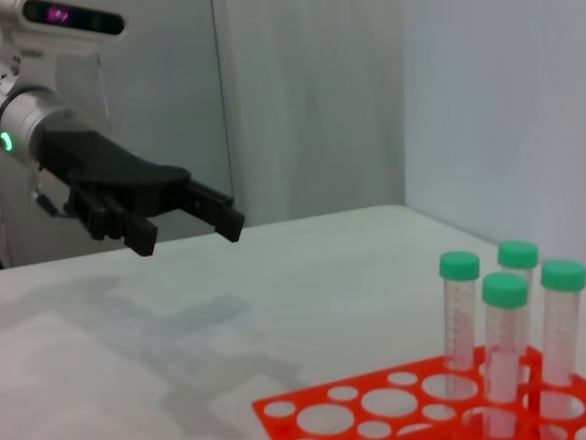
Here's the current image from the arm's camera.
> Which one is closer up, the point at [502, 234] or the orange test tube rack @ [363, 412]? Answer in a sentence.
Of the point at [502, 234] and the orange test tube rack @ [363, 412], nearest the camera position is the orange test tube rack @ [363, 412].
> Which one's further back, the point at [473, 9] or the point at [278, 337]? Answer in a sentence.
Of the point at [473, 9] and the point at [278, 337], the more remote from the camera is the point at [473, 9].
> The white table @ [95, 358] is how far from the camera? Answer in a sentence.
From the viewpoint of this photo, the white table @ [95, 358] is 532 mm away.
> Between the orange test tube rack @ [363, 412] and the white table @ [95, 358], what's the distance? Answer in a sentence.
The real-world distance between the orange test tube rack @ [363, 412] and the white table @ [95, 358] is approximately 279 mm.
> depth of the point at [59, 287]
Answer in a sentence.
The camera sees the point at [59, 287] at a depth of 682 mm.
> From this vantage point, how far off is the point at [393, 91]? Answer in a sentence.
Looking through the camera, the point at [393, 91] is about 1061 mm away.
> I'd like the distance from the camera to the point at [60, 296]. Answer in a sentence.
Measured from the camera, the point at [60, 296] is 660 mm away.
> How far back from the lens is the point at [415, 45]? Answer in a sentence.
The z-distance from the camera to the point at [415, 45] is 838 mm.
